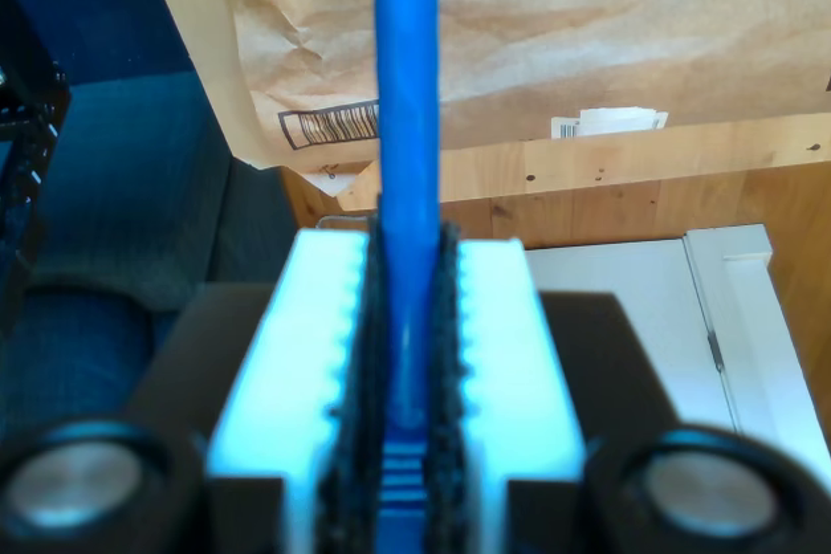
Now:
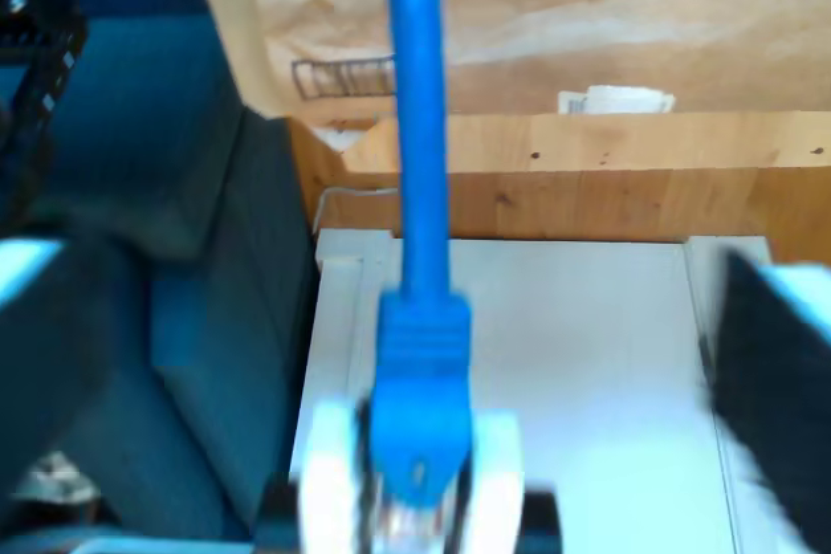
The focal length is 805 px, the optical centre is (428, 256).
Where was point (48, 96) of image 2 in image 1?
[34, 171]
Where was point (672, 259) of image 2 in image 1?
[672, 252]
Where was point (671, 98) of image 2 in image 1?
[664, 115]
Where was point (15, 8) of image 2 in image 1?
out of view
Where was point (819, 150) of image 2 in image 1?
[815, 146]
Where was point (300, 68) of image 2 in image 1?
[287, 118]
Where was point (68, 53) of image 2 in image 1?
[51, 125]
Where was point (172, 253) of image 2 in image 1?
[173, 303]
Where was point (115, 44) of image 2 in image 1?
[97, 97]
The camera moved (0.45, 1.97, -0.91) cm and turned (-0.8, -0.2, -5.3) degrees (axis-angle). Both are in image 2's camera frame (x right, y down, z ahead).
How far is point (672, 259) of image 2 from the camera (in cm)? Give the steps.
Match in image 1: (672, 252)
Lens distortion: small
With the camera's turn undone = (672, 252) rotated by (0.8, 0.2, 5.3) degrees = (675, 263)
Shift in y = 263 - 259 = 4 px, too small to triangulate
Estimated depth ≈ 194.6 cm
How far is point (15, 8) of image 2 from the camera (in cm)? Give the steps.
Match in image 1: out of view, so can't triangulate
Estimated depth ≈ 55.7 cm
